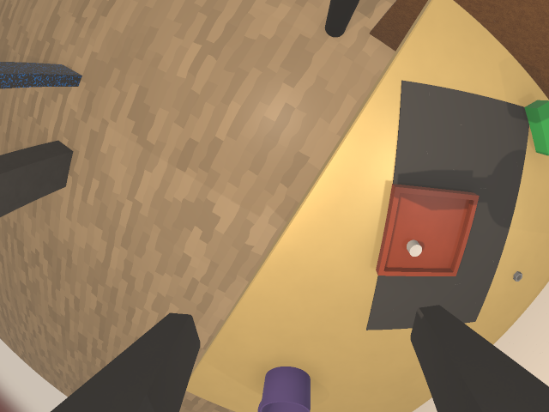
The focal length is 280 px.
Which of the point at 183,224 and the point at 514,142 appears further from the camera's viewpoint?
the point at 183,224

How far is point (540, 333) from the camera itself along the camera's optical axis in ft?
1.351

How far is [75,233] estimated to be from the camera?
1.582 metres

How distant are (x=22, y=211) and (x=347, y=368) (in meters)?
2.419

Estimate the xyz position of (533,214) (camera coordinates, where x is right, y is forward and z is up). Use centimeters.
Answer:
(41.3, 31.7, -1.3)

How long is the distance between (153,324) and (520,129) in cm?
210.7

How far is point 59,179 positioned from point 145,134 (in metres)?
0.680

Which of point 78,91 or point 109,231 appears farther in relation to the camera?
point 109,231

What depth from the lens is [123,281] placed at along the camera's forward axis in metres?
1.645

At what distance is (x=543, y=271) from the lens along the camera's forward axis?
0.346m

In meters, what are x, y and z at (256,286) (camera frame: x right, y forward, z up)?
(-0.027, 0.405, -0.118)

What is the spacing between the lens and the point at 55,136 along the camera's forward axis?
4.505 ft

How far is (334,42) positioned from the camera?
1.081 m

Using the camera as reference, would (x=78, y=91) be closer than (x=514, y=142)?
No

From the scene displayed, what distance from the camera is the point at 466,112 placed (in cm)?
28.8

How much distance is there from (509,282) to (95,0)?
2.068 m

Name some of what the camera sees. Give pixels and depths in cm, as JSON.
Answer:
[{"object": "nut", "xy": [517, 276], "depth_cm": 35.4}, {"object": "tray", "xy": [428, 227], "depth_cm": 34.1}, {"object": "block", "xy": [543, 127], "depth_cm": 24.8}, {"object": "mug", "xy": [286, 390], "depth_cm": 40.6}, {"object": "cap", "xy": [413, 248], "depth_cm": 33.7}]

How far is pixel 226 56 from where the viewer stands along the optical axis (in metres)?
1.152
